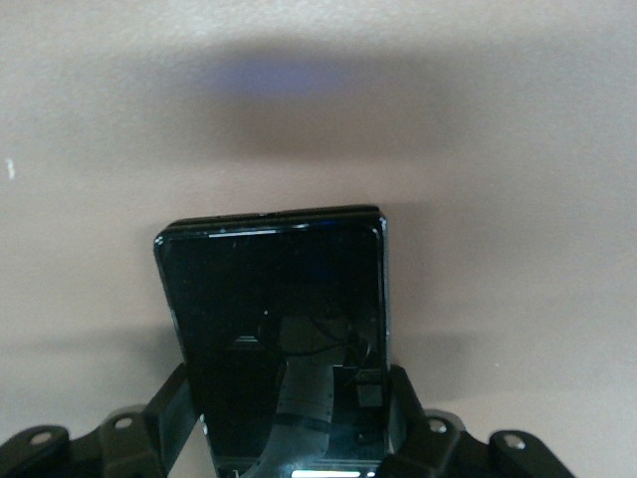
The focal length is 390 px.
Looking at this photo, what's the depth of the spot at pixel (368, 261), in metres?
Approximately 0.117 metres
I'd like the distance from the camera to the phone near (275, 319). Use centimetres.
Approximately 12.6 centimetres
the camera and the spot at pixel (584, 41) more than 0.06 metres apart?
Yes
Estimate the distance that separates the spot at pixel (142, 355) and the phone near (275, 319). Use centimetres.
Approximately 6.0 centimetres
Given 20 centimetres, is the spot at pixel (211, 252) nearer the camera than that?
Yes
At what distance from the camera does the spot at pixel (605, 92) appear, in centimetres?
Approximately 10.8 centimetres
